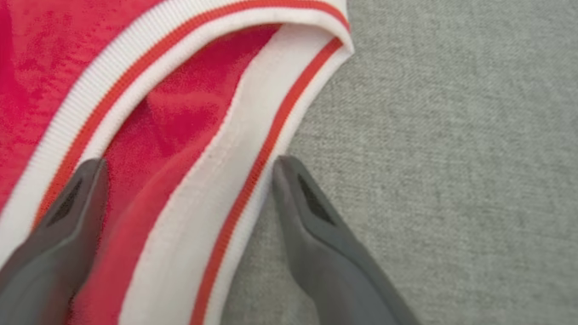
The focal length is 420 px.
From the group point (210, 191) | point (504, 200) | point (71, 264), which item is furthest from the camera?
point (504, 200)

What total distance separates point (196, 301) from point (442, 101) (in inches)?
3.65

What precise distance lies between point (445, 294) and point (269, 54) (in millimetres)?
75

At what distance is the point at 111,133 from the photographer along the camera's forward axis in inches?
3.82

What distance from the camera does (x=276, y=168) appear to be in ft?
0.343

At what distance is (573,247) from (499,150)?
0.030 metres

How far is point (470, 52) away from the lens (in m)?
0.147

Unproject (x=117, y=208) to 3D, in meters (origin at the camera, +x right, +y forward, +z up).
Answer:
(-0.041, 0.093, -0.011)

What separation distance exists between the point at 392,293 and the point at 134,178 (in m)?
0.062

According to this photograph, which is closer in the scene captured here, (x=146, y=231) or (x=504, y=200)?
(x=146, y=231)

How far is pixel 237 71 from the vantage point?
0.112 meters

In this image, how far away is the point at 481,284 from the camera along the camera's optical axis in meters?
0.109

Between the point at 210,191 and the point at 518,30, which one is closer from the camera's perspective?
the point at 210,191

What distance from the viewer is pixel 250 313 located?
3.70 inches

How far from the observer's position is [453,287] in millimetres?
107

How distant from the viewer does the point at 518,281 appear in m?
0.111

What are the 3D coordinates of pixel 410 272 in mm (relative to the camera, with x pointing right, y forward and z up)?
(28, 106, -26)

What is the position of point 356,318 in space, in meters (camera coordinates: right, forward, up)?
(0.011, 0.072, -0.026)

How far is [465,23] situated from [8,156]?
149 millimetres

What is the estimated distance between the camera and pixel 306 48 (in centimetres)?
12.5

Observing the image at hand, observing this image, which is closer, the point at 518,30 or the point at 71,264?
the point at 71,264

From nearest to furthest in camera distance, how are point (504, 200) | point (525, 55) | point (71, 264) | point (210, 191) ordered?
point (71, 264), point (210, 191), point (504, 200), point (525, 55)

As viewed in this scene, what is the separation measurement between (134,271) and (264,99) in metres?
0.056
